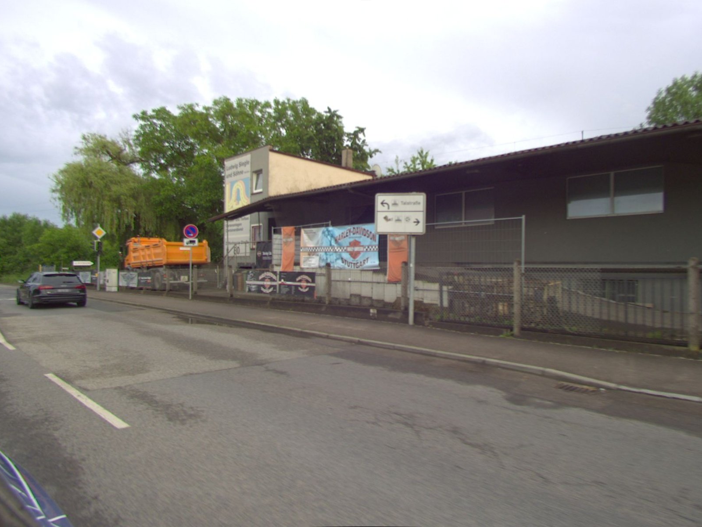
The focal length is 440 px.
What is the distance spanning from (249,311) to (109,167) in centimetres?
2503

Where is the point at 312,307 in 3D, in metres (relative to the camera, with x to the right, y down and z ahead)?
(-1.21, 1.36, 13.95)

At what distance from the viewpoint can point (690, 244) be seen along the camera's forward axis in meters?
11.1

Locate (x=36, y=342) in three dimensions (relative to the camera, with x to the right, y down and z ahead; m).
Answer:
(-6.78, 1.65, 9.74)

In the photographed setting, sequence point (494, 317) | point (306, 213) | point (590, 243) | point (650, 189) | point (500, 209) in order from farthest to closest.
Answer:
point (306, 213) → point (500, 209) → point (590, 243) → point (650, 189) → point (494, 317)

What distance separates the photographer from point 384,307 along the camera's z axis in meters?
13.2

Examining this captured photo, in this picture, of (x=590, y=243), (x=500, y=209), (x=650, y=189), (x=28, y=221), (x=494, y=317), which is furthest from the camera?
(x=28, y=221)

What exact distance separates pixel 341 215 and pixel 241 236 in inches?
356

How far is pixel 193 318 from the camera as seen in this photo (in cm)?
1502

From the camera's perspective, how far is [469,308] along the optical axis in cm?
1069

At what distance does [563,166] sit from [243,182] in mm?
19151

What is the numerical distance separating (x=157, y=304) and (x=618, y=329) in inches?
695

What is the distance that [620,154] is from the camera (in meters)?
12.3

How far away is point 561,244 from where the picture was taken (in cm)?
1344

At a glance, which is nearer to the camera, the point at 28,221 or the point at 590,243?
the point at 590,243

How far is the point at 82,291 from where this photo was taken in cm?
1705

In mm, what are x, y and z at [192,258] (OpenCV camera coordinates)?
(-9235, -295, 25985)

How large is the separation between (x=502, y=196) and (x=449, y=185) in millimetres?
2206

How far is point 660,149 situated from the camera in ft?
38.0

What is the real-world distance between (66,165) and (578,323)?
34.7 meters

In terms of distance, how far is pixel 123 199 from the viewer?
32340 millimetres

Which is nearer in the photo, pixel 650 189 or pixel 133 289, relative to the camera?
pixel 650 189
